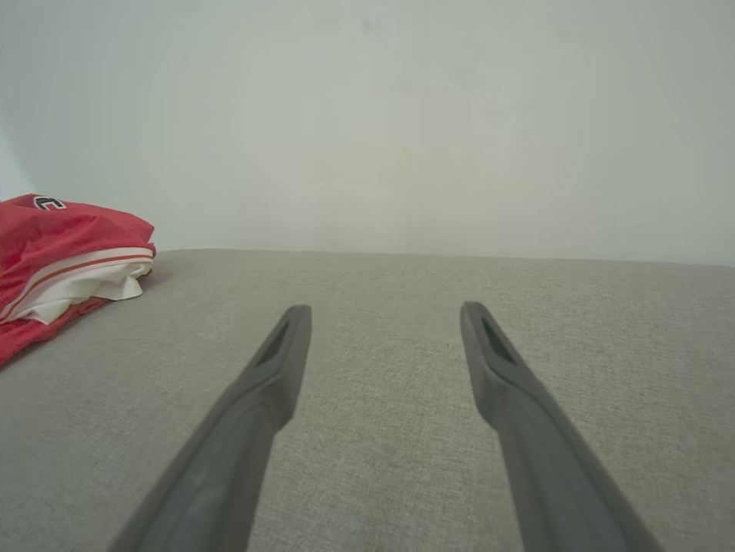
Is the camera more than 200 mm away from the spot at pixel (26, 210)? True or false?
true
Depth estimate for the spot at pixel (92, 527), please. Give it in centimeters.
18.7 cm
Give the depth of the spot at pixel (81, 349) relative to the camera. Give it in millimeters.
350 mm
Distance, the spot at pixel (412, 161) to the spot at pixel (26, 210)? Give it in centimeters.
44.8 cm
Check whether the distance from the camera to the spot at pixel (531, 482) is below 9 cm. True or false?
true
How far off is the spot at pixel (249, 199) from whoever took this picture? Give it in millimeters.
719 mm
